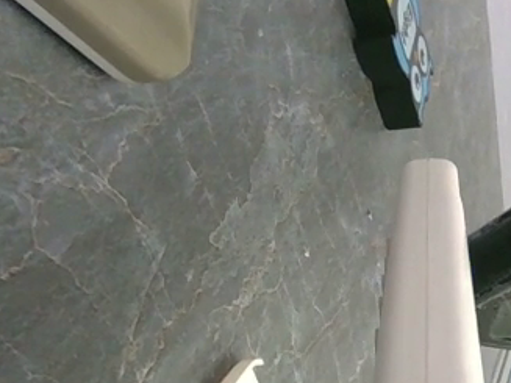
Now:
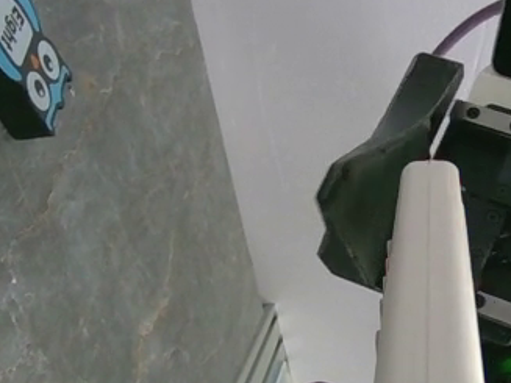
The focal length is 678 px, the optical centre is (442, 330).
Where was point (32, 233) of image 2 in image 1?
[390, 220]
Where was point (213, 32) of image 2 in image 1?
[500, 28]
